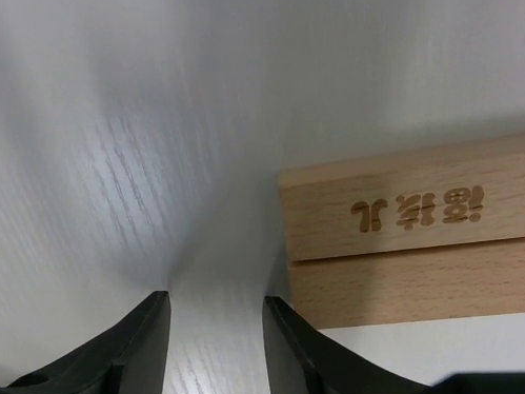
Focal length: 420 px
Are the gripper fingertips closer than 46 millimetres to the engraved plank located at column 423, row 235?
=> No
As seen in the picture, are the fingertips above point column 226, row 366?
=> Yes
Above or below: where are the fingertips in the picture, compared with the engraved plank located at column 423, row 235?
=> Below
